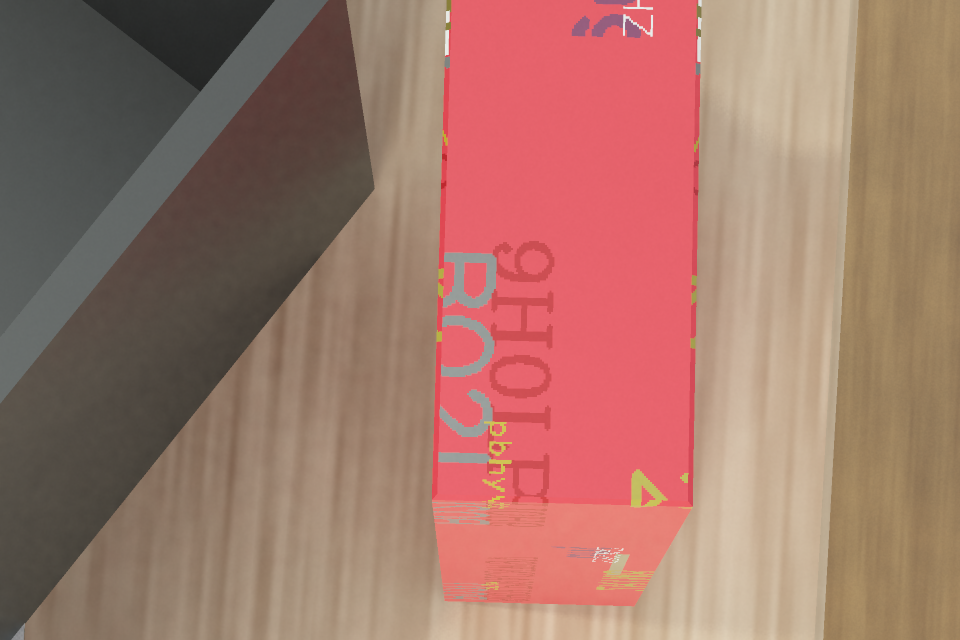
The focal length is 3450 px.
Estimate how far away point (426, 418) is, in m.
0.714
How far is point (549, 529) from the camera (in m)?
0.554
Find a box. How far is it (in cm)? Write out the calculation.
Location: (565, 297)
Endpoints: (438, 299), (695, 303)
Apparent size = √((695 - 438)² + (303 - 299)²) = 257 px
Actual size ≈ 3.9 cm
Distance from the camera = focal length × actual size / apparent size = 3450 × 3.9 / 257 = 52.4 cm
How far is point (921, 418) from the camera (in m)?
1.386
